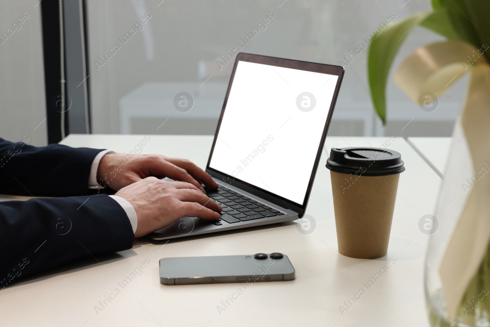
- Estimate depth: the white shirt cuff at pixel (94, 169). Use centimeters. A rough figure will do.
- 105 centimeters
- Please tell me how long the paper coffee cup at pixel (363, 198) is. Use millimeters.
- 125 millimeters
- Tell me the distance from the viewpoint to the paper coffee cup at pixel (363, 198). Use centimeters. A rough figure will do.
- 79 centimeters
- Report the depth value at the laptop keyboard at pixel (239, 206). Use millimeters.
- 952 millimeters
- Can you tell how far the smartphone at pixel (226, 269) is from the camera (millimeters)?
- 769 millimeters
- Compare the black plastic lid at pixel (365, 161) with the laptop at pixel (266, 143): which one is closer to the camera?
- The black plastic lid
